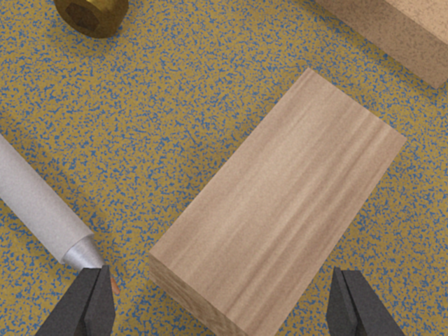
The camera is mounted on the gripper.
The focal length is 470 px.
| range the block seen at x=274, y=211 to the marker seen at x=26, y=194 | 95 mm |
| estimated 3D distance, the spot at pixel x=28, y=59 to the spot at pixel x=332, y=145 | 146 mm |
| which farther the marker seen at x=26, y=194 or the block seen at x=274, y=211 | the marker |
